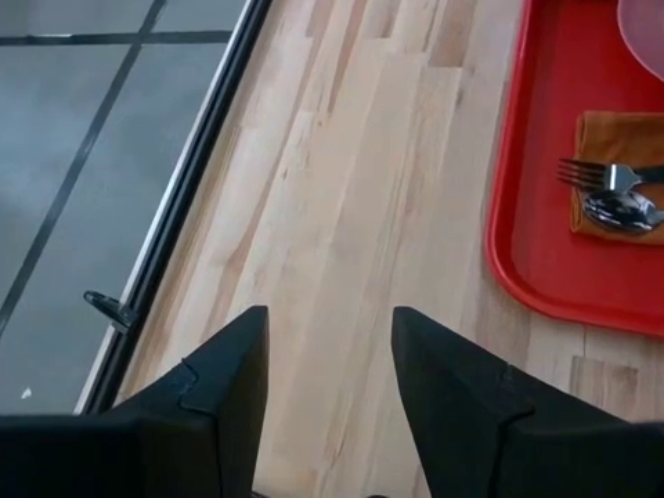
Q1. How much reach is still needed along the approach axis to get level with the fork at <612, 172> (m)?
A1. 0.287 meters

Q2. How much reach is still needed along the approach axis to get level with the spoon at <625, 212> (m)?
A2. 0.264 meters

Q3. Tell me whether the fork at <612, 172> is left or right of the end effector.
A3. Right

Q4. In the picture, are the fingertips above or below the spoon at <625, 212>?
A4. Below

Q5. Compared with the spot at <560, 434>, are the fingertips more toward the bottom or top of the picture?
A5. Top

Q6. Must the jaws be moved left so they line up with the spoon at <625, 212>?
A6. No

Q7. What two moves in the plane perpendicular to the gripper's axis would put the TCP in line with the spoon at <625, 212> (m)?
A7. 0.264 meters to the right, 0.039 meters down

